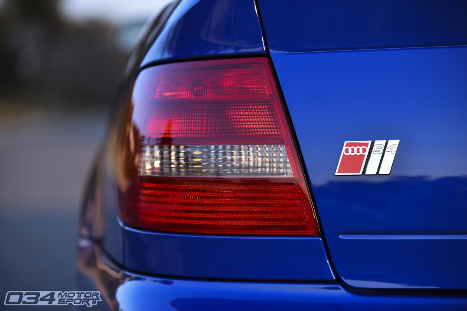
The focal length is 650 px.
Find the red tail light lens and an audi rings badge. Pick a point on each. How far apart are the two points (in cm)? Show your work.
Red tail light lens: pixel (211, 153), depth ≈ 97.9 cm
Audi rings badge: pixel (361, 155), depth ≈ 93.5 cm
Gap in the image plane ≈ 21.8 cm
Depth gap = 97.9 - 93.5 = 4.4 cm
Distance = √(gap in the image plane² + depth gap²) = √(21.8² + 4.4²) = 22.2 cm
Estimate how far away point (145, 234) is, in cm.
100.2
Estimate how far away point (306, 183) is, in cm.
95.9
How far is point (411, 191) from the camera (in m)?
0.941
